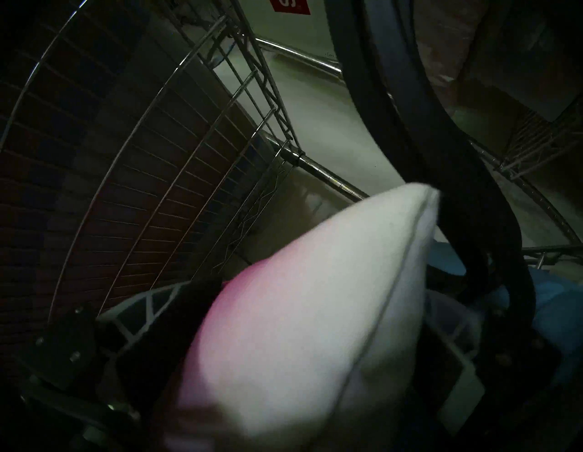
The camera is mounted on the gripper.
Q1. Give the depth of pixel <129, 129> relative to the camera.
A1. 16.8cm.

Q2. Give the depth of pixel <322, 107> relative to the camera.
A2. 56.3cm.

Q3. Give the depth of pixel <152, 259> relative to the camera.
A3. 29.5cm.

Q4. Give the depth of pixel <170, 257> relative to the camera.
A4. 32.9cm.

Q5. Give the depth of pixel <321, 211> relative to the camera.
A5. 52.6cm.

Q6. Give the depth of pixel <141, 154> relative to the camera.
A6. 19.4cm.

